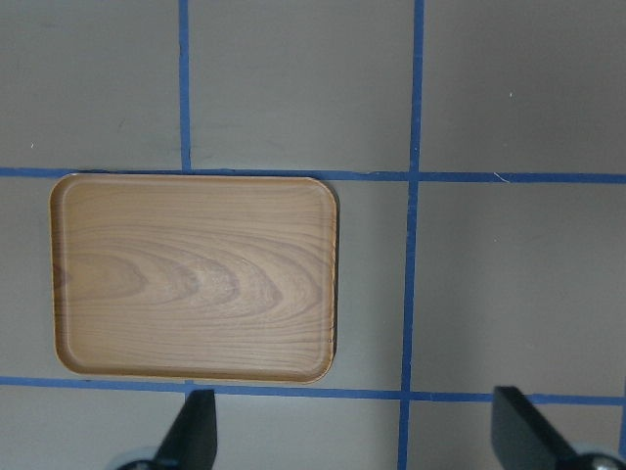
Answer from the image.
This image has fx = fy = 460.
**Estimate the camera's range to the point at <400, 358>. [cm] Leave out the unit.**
50.4

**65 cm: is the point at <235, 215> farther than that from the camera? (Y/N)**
N

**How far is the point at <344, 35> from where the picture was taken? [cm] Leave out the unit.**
46.8

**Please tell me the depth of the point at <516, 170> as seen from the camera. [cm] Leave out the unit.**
47.7

